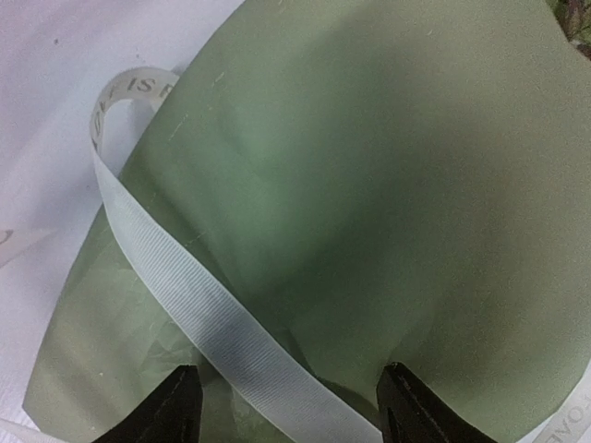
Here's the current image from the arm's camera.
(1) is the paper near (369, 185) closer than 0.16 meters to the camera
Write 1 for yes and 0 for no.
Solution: 1
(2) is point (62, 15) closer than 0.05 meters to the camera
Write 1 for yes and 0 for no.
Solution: 0
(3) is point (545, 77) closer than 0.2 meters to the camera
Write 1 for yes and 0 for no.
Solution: 1
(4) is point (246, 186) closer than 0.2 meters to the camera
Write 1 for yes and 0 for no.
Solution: 1
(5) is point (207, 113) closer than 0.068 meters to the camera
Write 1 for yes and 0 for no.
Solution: 0
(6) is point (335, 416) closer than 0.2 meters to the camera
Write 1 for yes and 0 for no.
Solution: 1
